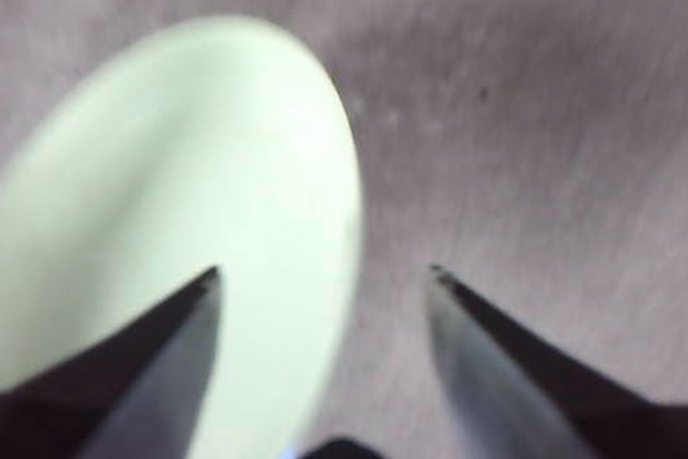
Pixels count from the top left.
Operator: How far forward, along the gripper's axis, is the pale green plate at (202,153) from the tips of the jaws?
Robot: 15.6 cm
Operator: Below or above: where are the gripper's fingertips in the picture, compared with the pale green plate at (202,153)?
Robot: below
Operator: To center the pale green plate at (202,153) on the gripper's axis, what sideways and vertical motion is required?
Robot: left 5.9 cm / down 2.5 cm
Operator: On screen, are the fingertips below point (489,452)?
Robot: no
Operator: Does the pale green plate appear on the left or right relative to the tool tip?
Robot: left
